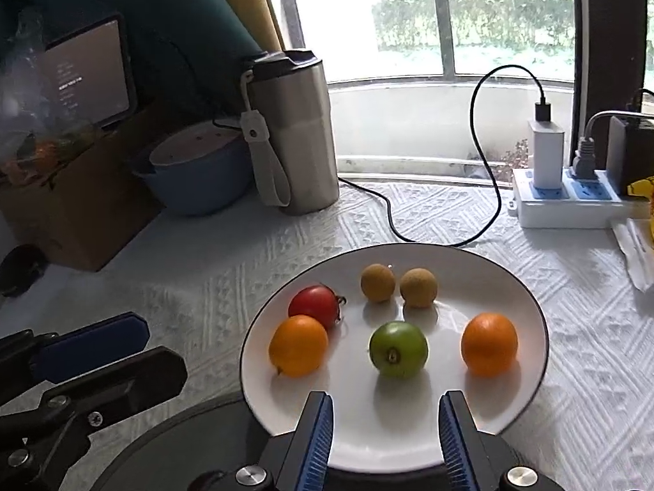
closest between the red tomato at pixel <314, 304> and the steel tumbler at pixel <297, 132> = red tomato
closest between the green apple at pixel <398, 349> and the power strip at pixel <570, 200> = green apple
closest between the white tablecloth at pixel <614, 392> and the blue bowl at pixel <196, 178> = white tablecloth
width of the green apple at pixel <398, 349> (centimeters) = 3.3
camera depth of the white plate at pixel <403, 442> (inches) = 7.6
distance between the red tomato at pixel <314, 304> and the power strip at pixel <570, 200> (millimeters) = 232
